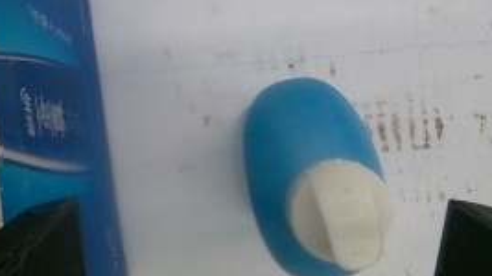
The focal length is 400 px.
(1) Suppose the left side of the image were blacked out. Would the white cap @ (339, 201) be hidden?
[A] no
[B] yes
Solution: A
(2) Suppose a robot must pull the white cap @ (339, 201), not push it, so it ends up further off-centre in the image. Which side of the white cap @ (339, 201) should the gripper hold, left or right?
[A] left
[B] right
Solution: B
